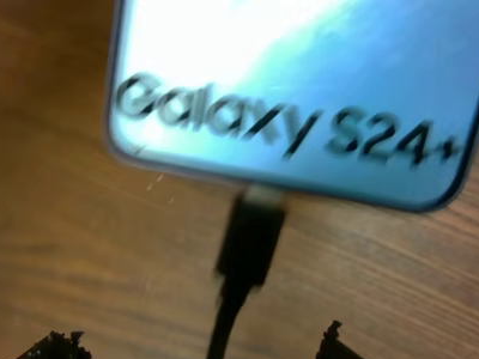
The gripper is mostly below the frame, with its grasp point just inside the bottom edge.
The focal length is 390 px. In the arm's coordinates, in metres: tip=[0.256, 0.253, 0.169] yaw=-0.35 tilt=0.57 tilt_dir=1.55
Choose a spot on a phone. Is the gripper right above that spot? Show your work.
Phone: at (316, 96)
Going straight down, the gripper lands at: (253, 291)
Gap right in the image ≈ 0.028 m
Gap up in the image ≈ 0.056 m
Image right, in the arm's axes = (cos(yaw), sin(yaw)) = (cos(-0.35), sin(-0.35)) = (0.939, -0.343)
Image up, in the arm's axes = (-sin(yaw), cos(yaw)) = (0.343, 0.939)
Move = gap right * image right + gap up * image up = 0.028 * (0.939, -0.343) + 0.056 * (0.343, 0.939) = (0.045, 0.043) m
New position = tip + move = (0.256, 0.253) + (0.045, 0.043) = (0.301, 0.296) m
Length of the move = sqrt(0.045^2 + 0.043^2) = 0.062 m
Lined up (within 0.02 m)? 0.062 >= 0.02, so no
